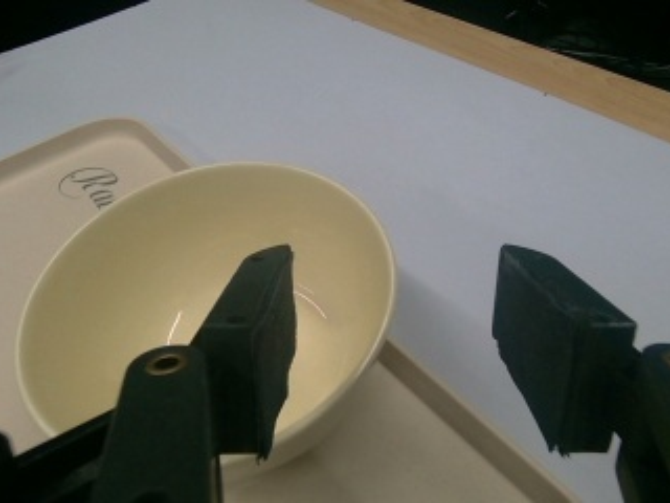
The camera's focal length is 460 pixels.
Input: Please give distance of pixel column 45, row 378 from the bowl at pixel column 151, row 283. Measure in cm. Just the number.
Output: 5.9
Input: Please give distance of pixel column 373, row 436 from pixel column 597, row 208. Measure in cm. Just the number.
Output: 17.8
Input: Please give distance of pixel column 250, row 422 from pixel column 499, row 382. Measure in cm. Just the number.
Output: 14.7
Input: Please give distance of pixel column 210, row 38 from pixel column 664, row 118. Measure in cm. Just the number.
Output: 38.2
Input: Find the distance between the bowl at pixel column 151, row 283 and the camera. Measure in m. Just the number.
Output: 0.196
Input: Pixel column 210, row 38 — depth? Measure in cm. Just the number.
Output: 41.6
